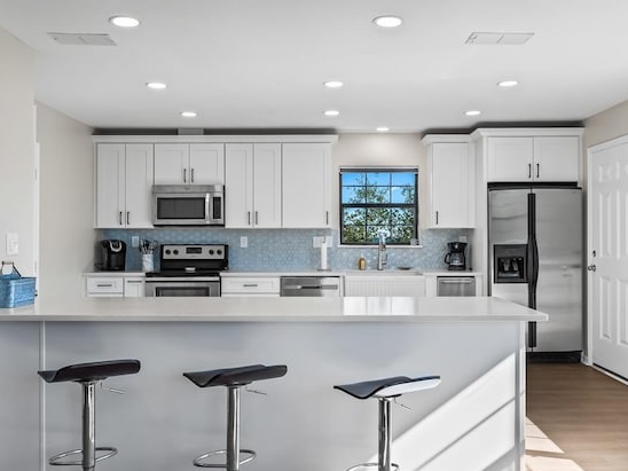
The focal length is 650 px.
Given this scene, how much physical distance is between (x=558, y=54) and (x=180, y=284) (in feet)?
13.2

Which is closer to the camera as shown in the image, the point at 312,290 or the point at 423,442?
the point at 423,442

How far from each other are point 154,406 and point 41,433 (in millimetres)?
571

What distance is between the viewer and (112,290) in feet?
21.2

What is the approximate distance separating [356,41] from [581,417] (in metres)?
2.93

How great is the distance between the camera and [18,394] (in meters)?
3.28

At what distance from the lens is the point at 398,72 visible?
4.42m

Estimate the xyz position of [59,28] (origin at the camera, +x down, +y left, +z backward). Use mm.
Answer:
(-1105, 1358, -3493)

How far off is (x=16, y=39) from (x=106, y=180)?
3.06 meters

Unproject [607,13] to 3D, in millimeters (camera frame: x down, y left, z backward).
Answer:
(-1109, -1466, -3237)

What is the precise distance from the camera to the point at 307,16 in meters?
3.29

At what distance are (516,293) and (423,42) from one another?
3.20 metres

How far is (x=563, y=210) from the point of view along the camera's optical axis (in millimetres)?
6188

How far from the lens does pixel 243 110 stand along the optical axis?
578 cm

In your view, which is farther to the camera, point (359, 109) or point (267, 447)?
point (359, 109)

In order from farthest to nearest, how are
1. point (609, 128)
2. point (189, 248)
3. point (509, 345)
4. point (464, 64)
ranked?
point (189, 248), point (609, 128), point (464, 64), point (509, 345)

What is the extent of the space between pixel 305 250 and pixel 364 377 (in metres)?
3.79

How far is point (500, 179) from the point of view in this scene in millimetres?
6298

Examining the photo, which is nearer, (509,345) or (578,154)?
(509,345)

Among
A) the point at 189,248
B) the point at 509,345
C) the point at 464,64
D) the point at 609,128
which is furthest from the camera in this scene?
the point at 189,248

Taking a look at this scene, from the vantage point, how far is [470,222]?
661 cm

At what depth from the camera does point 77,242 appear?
6.30 metres

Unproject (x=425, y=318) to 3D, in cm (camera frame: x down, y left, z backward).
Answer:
(38, -52, -304)
